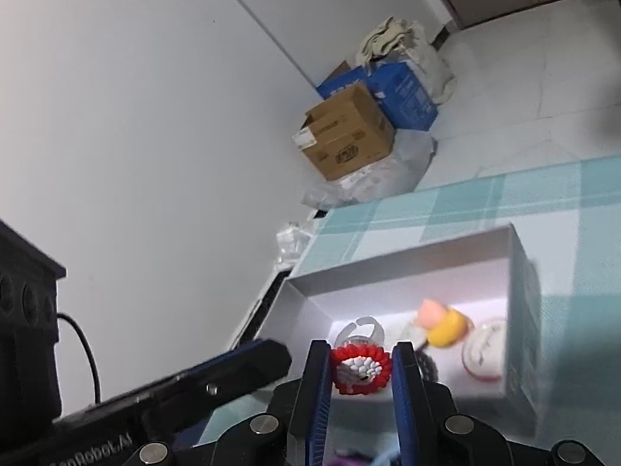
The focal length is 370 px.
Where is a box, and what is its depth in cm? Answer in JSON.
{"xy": [347, 133], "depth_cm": 111.6}
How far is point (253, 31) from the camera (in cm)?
111.5
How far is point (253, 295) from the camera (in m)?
1.135
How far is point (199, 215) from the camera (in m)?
1.005
